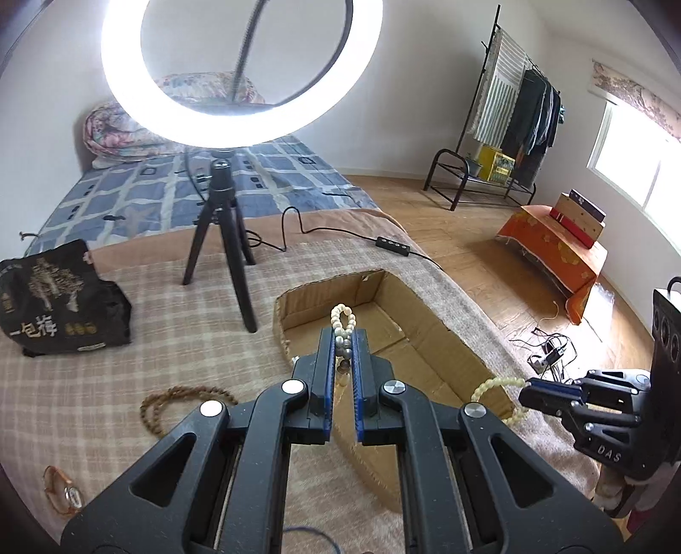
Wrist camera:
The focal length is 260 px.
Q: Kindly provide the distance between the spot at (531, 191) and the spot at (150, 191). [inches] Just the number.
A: 128.1
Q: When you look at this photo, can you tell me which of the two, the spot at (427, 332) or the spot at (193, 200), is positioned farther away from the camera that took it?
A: spot at (193, 200)
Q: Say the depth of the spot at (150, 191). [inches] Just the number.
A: 21.9
